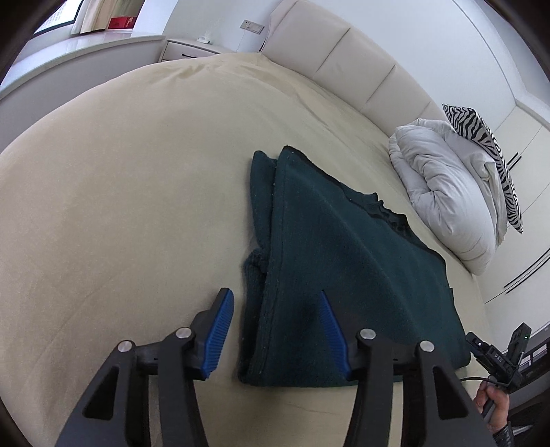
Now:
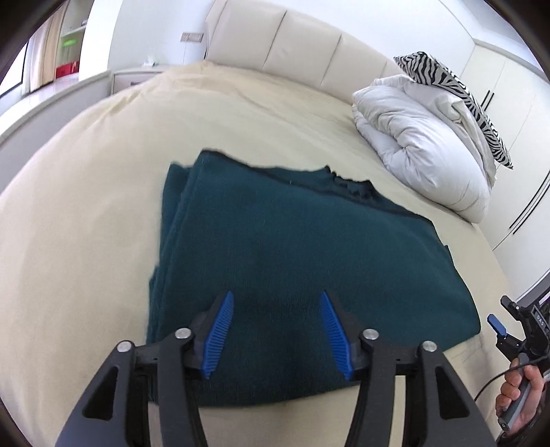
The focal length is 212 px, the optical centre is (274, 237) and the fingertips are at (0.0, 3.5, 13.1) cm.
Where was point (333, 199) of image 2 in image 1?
[381, 224]
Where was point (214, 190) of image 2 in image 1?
[302, 189]
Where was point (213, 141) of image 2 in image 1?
[286, 139]
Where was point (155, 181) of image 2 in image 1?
[239, 162]
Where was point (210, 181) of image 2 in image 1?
[297, 179]
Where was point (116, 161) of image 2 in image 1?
[195, 127]
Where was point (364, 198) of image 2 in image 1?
[399, 229]
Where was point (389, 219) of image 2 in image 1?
[416, 252]
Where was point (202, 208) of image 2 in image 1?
[296, 203]
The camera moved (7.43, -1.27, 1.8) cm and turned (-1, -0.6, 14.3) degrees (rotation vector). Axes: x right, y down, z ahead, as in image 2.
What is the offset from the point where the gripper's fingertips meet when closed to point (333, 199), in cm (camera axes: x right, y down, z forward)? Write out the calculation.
In image 1: (381, 224)
Lens distortion: too large to triangulate
Depth ≈ 26.7 cm
Right of the camera ≈ 7.8 cm
Down from the camera ≈ -5.0 cm
Offset = (right, down, depth) − fingertips = (7.8, -5.0, 26.7) − (0.0, 3.5, 13.1) = (7.8, -8.5, 13.6) cm
If I closed now, would that point be between the fingertips? no
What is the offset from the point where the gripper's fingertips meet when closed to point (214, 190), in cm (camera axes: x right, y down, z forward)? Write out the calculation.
In image 1: (302, 189)
Lens distortion: small
Without the rotation = (302, 189) rotated by (1, 0.6, -14.3) degrees = (291, 179)
Disparity in x = 291 − 214 = 77 px
Pixels from centre = 291 − 274 = 17 px
Depth = (focal length × move right − pixels from centre × move ahead) / disparity = (212 × 7.43 − 17 × 1.8) / 77 = (1575.16 − 30.6) / 77 = 1544.56 / 77 = 20.1 cm
Right of the camera ≈ -6.0 cm
Down from the camera ≈ -4.7 cm
Offset = (right, down, depth) − fingertips = (-6.0, -4.7, 20.1) − (0.0, 3.5, 13.1) = (-6.0, -8.2, 7.0) cm
If I closed now, would that point be between the fingertips? no
